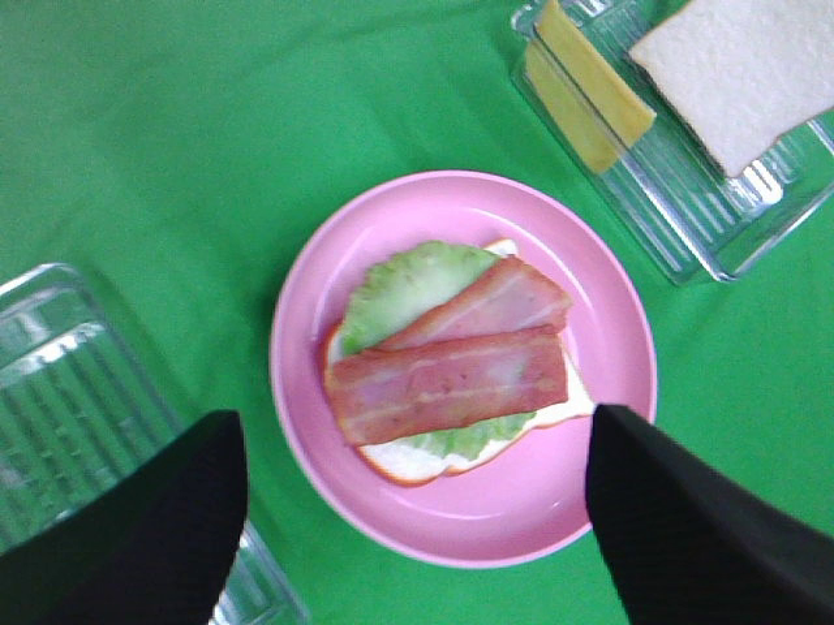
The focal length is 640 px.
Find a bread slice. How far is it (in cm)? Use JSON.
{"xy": [743, 68], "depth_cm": 40.0}
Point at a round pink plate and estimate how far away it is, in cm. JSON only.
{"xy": [504, 513], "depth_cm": 34.6}
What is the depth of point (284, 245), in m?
0.360
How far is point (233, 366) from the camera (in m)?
0.339
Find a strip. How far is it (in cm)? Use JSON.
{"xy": [456, 383], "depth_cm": 33.1}
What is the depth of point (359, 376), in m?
0.318
